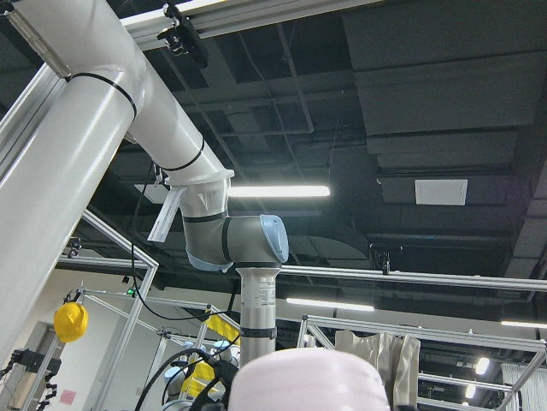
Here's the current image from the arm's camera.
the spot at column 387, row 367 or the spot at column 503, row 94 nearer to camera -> spot at column 387, row 367
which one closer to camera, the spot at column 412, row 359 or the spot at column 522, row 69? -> spot at column 412, row 359
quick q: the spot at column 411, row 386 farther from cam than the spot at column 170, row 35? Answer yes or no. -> Yes.
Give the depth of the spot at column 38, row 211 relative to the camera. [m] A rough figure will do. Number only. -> 0.6
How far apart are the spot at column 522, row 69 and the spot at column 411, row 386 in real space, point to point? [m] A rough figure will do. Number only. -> 2.2
